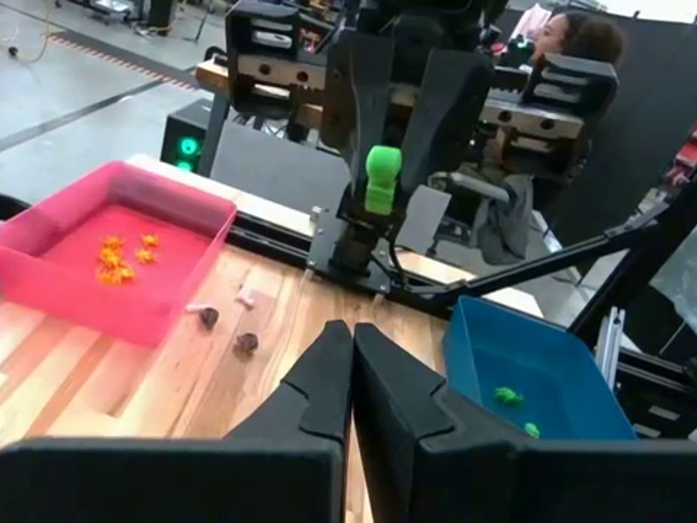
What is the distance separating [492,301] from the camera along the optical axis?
0.775m

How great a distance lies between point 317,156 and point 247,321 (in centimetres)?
112.1

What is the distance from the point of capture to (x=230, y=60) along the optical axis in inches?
9.35

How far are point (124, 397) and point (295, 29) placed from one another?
1.120 feet

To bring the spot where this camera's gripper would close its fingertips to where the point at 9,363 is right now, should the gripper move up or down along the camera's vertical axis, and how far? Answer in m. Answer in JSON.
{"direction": "down", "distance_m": 0.070}

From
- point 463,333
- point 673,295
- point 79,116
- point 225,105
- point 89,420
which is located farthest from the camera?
point 79,116

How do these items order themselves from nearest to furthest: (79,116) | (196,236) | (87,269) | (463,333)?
(87,269), (463,333), (196,236), (79,116)

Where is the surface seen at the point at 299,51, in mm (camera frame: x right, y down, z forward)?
(-25, -107, 238)

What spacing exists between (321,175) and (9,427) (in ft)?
4.421

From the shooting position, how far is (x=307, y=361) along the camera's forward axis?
82 millimetres

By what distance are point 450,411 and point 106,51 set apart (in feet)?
17.501

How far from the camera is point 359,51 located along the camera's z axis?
0.700 feet

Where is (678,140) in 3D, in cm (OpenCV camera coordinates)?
(199.9, -73.6, 299.8)

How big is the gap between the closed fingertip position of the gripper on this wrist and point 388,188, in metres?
0.090

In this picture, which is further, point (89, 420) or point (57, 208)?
point (57, 208)

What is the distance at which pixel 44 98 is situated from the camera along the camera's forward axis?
300.8 cm

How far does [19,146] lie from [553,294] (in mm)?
3220

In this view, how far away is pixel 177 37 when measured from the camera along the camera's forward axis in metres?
5.497

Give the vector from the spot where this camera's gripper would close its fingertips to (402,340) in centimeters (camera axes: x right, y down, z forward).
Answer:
(7.0, 8.6, 52.4)

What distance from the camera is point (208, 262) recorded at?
1.834ft

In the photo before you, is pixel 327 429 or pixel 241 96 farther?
pixel 241 96

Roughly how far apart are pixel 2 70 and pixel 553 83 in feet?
13.443

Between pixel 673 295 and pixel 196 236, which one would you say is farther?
pixel 673 295

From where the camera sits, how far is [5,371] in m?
0.379

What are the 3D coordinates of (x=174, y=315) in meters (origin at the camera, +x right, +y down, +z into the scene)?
(-0.184, 0.058, 0.484)

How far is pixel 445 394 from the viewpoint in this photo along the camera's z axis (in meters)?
0.071

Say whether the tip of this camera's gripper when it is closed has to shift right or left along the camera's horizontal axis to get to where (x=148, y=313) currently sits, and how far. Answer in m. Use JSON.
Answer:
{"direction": "left", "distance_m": 0.192}
